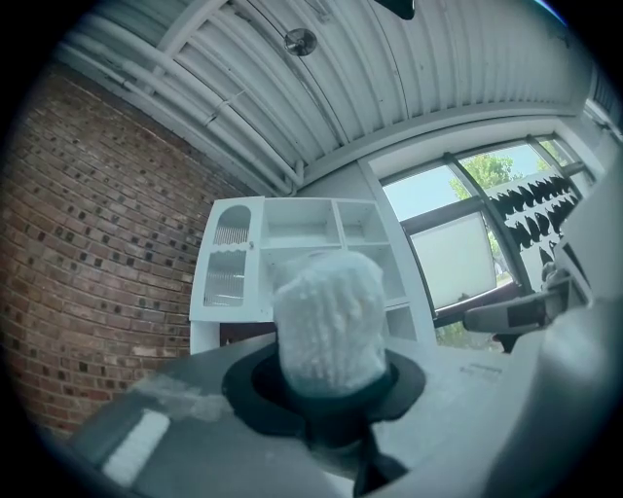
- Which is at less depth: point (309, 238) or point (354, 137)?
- point (309, 238)
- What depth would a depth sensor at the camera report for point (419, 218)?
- 1.140 m
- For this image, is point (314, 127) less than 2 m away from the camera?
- yes
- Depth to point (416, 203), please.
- 1.274 m
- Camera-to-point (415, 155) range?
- 1.188 m
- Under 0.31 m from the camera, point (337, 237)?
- no
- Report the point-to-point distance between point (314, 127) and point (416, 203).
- 1.270 m
